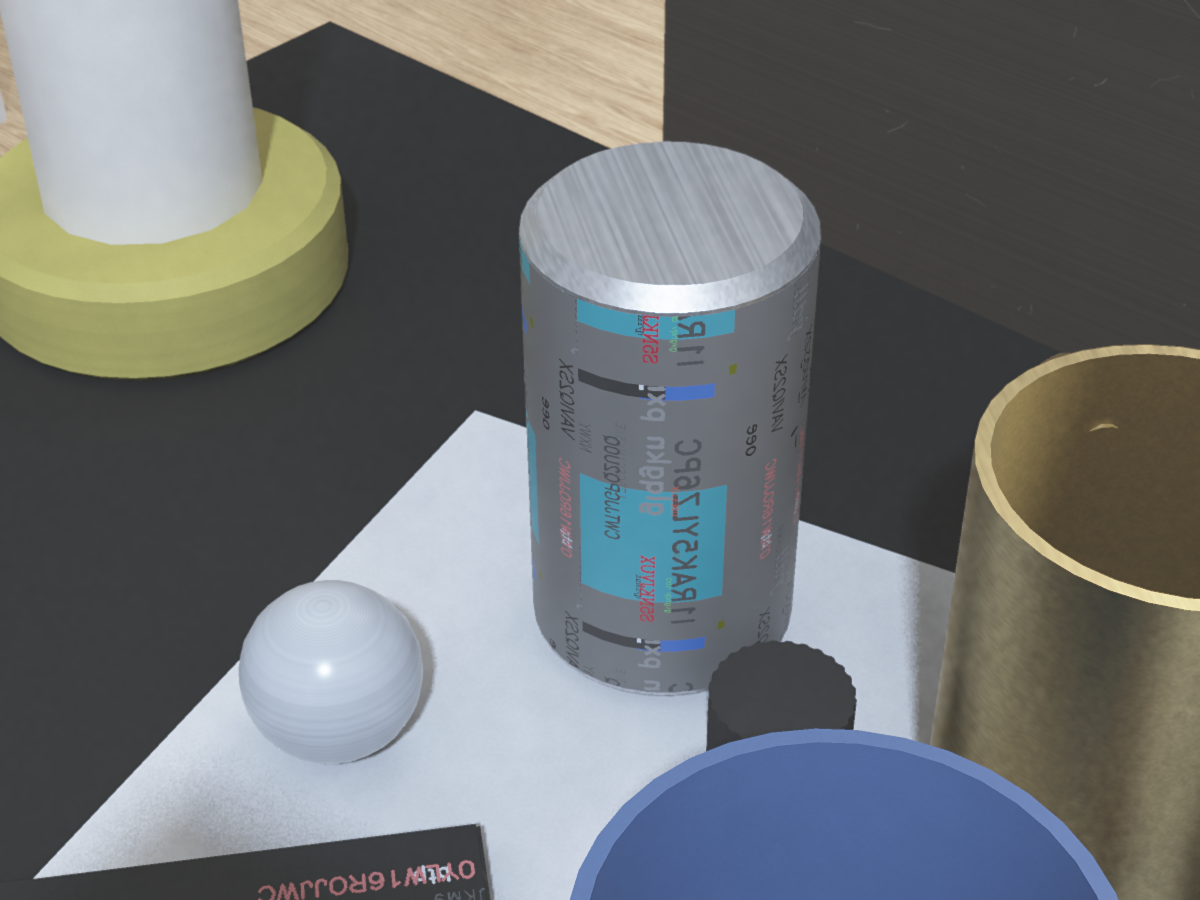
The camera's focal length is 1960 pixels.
does the can at (665, 407) sit further than 200 millimetres away from the lens Yes
Which one is farther, camera-wise: the mug at (1074, 636) or the ball at (330, 672)? The ball
Determine whether the surface at (346, 575) is positioned farther from the camera than the surface at (1098, 548). Yes
